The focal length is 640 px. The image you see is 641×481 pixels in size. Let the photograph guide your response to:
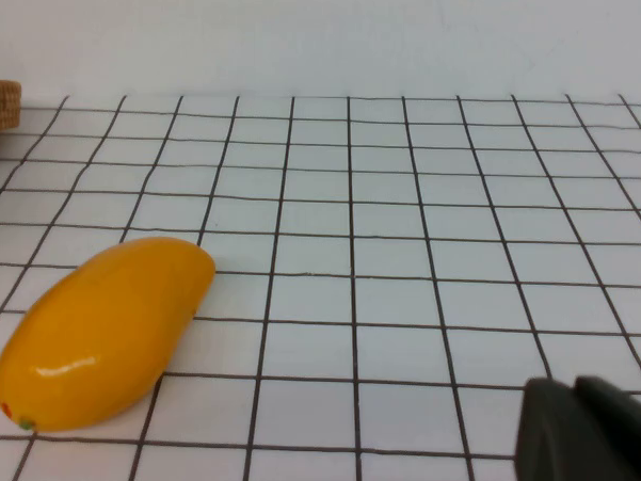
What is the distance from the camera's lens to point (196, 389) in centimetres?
30.8

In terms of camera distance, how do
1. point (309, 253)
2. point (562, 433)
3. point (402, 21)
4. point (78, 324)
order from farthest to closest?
point (402, 21) > point (309, 253) > point (78, 324) > point (562, 433)

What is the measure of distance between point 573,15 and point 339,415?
0.36 metres

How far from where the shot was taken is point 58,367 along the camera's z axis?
275 mm

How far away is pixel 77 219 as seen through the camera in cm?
40.4

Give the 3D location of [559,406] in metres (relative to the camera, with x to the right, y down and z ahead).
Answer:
(0.037, 0.026, 0.102)

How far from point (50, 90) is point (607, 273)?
42.8 centimetres

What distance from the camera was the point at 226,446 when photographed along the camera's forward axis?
0.28m

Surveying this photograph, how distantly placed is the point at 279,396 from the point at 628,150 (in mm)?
336

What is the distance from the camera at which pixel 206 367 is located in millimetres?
318

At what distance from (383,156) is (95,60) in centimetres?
23.6

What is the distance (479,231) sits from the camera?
40.7 centimetres

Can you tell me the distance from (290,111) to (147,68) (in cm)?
11.6

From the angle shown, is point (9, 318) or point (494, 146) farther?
point (494, 146)

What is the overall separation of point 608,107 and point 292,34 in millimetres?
262

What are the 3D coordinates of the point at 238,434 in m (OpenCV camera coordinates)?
(-0.037, 0.087, 0.289)

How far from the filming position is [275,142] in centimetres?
48.0

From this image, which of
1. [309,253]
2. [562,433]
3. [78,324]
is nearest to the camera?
[562,433]

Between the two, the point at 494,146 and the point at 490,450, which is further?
the point at 494,146

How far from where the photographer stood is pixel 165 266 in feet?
1.07

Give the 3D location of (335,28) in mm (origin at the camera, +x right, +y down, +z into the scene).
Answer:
(11, -161, 495)

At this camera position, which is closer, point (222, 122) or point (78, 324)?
point (78, 324)

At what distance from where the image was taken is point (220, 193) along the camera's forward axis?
0.43 metres
